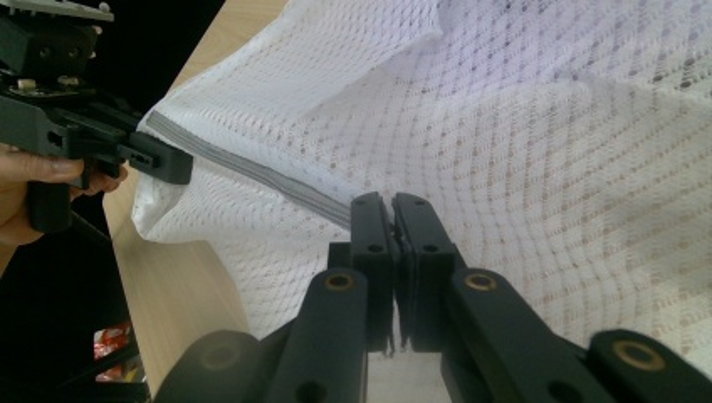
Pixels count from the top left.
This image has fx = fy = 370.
**Determine whether the surface at 121,151 is positioned farther from the camera than the surface at 413,157. True or false?**
True.

**depth from camera for the surface at 151,256
(Unit: cm) Round it.**
33 centimeters.

**Quick one: depth of the surface at 373,24? (Unit: cm) Round it.**
20 centimeters.

**What depth does the camera see the surface at 659,252 at? (Unit: cm) Round it.**
11 centimeters.

**closer one? the surface at 81,324 / the surface at 447,109**
The surface at 447,109.

**Calculate the distance from the surface at 81,324 to the surface at 659,252. (Unit: cm) Round it.**
168 centimeters.

